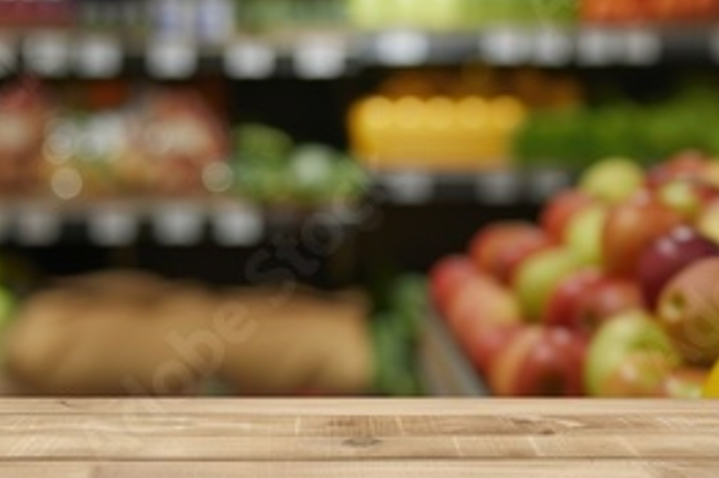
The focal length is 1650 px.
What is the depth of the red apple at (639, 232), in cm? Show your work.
Edge pixels: (665, 203), (604, 267)
Real span ≈ 13.3 cm
Span in pixels = √((665 - 604)² + (267 - 203)²) = 88 px
Distance from the camera = focal length · real span / span in pixels = 1650 · 13.3 / 88 = 249.4 cm
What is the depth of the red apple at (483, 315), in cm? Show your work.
Edge pixels: (447, 321), (512, 293)
Real span ≈ 13.1 cm
Span in pixels = √((512 - 447)² + (321 - 293)²) = 71 px
Distance from the camera = focal length · real span / span in pixels = 1650 · 13.1 / 71 = 304.4 cm
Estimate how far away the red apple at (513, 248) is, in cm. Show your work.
Edge pixels: (483, 269), (534, 224)
Real span ≈ 13.4 cm
Span in pixels = √((534 - 483)² + (269 - 224)²) = 68 px
Distance from the camera = focal length · real span / span in pixels = 1650 · 13.4 / 68 = 325.1 cm
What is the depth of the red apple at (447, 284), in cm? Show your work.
Edge pixels: (471, 259), (434, 301)
Real span ≈ 12.0 cm
Span in pixels = √((471 - 434)² + (301 - 259)²) = 56 px
Distance from the camera = focal length · real span / span in pixels = 1650 · 12.0 / 56 = 353.6 cm
